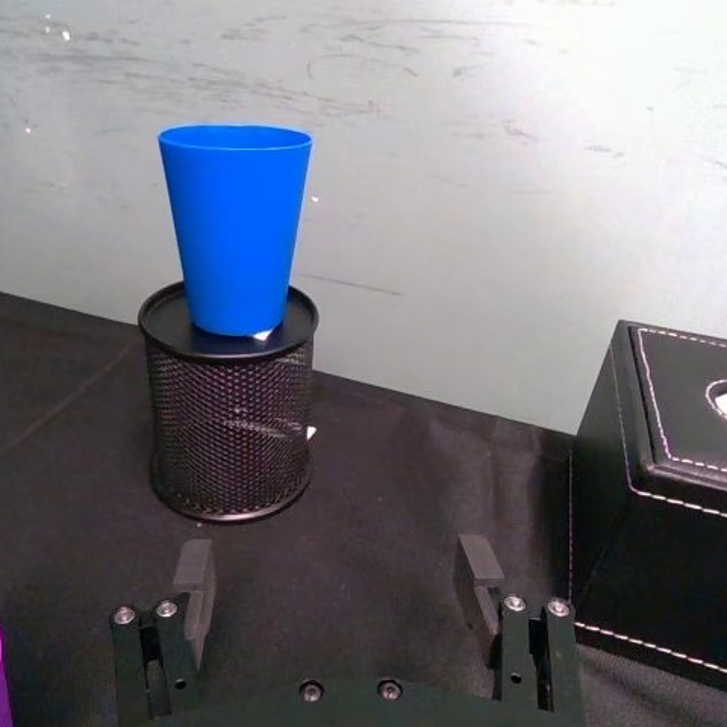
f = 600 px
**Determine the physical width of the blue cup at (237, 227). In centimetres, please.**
Around 5.1 cm across.

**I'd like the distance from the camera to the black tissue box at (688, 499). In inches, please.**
Maybe 7.9 in.

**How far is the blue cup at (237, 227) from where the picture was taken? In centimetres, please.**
It's about 23.3 cm away.

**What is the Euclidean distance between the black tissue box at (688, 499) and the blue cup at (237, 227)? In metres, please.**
They're about 0.187 m apart.

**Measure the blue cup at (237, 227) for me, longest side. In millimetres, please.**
Somewhere around 97 mm.

